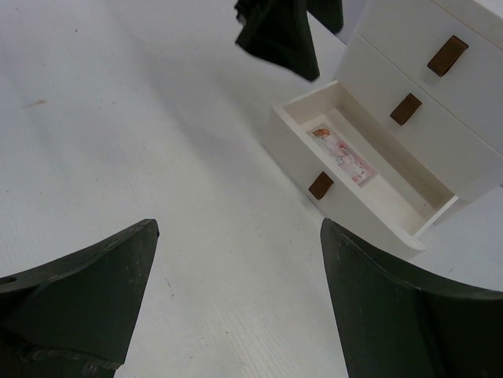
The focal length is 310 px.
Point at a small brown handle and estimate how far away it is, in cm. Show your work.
Pixel: (322, 184)
Edge pixels: (312, 196), (329, 176)
Size in the image = √((329 - 312)² + (196 - 176)²) = 26 px
Real size ≈ 3.5 cm
Depth = focal length × real size / size in the image = 310 × 3.5 / 26 = 41.7 cm
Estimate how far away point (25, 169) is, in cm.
39.4
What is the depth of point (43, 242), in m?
0.351
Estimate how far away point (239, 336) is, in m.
0.331
